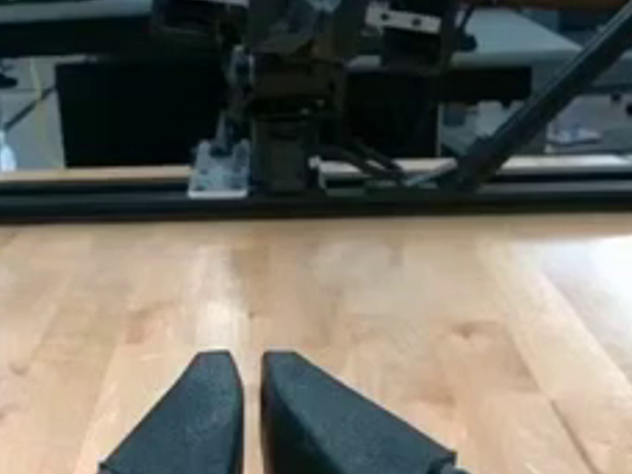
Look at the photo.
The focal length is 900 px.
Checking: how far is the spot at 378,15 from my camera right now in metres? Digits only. 0.623
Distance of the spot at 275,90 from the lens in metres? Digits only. 0.695
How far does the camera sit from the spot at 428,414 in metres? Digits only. 0.492
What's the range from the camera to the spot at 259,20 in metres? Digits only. 0.590
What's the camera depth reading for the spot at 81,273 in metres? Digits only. 0.687
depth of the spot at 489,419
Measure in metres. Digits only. 0.487
